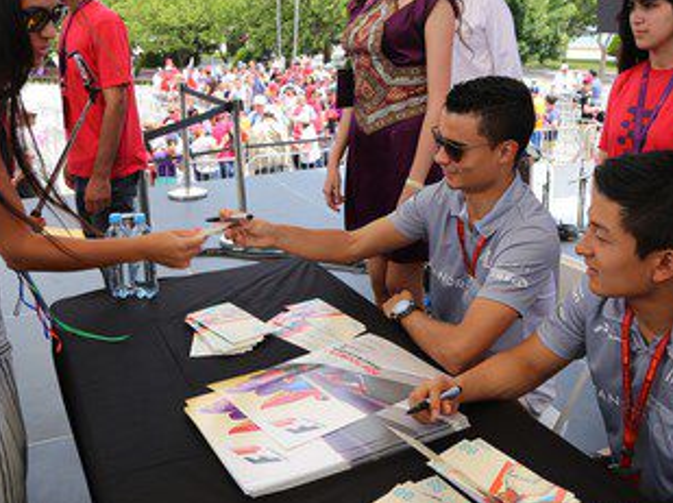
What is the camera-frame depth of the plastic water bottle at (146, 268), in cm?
192.0
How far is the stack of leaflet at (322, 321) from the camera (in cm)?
163.6
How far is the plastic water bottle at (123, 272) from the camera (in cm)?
191.7
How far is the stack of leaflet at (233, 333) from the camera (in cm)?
161.0
